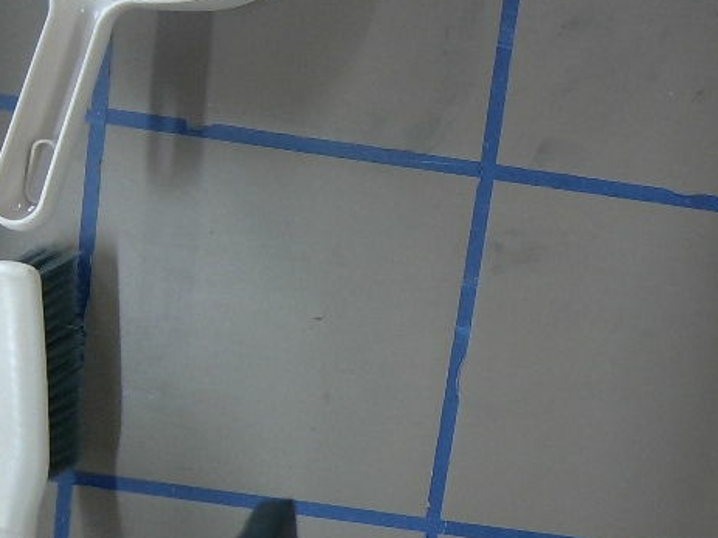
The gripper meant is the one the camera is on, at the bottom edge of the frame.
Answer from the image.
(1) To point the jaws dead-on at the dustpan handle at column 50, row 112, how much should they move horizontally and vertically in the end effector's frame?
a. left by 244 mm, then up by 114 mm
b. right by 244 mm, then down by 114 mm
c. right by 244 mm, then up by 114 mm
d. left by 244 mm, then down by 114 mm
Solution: a.
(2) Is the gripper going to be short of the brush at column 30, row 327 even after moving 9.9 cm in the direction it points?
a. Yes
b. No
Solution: a.
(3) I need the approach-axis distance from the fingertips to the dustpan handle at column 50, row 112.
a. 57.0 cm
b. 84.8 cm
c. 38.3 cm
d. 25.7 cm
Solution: d.
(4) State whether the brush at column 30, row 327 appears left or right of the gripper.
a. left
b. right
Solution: a.
